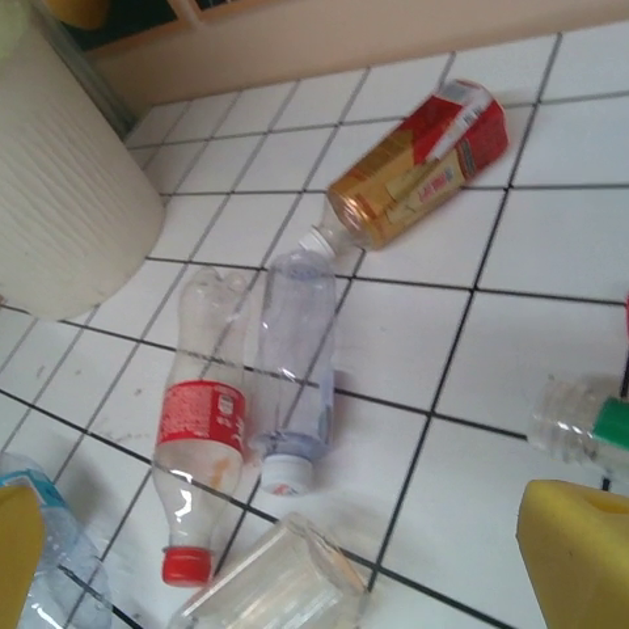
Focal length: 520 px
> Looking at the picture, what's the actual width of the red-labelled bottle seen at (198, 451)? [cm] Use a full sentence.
The estimated width of the red-labelled bottle seen at (198, 451) is 5.8 centimeters.
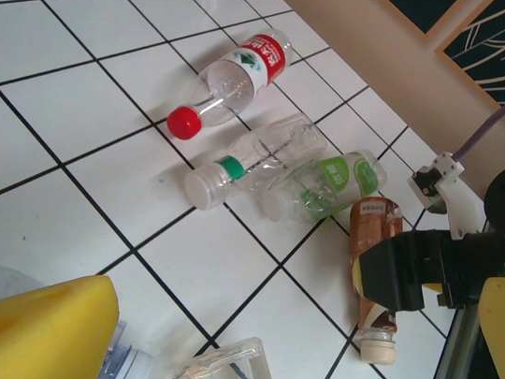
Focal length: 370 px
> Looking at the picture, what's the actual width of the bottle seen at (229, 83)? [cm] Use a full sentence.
The estimated width of the bottle seen at (229, 83) is 6.4 centimeters.
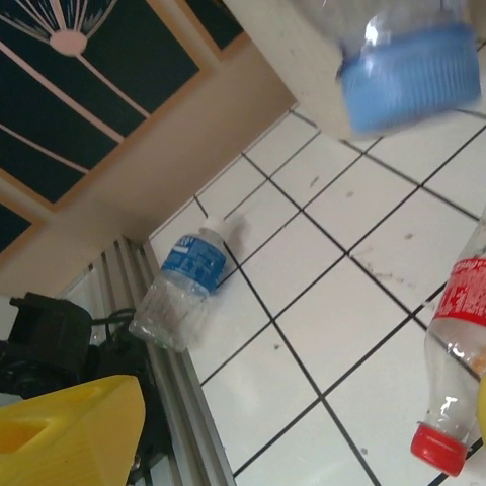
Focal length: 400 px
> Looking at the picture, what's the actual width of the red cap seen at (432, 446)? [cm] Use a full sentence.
The estimated width of the red cap seen at (432, 446) is 1.8 centimeters.
